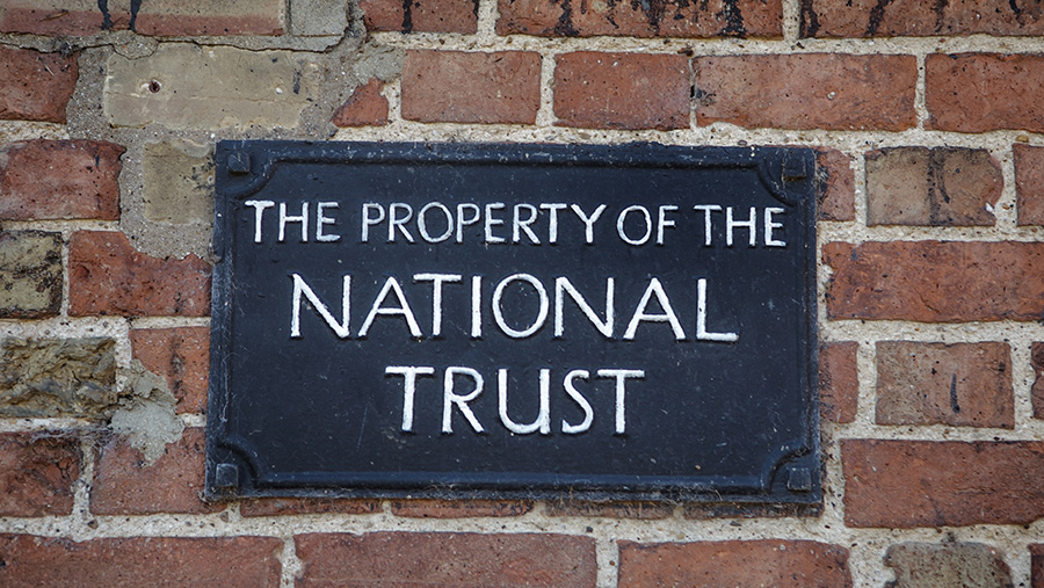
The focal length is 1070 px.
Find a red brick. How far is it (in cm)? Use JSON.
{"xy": [806, 91], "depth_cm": 81.7}
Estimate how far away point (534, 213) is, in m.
0.805
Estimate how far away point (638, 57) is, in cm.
82.1
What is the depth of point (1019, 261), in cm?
79.6
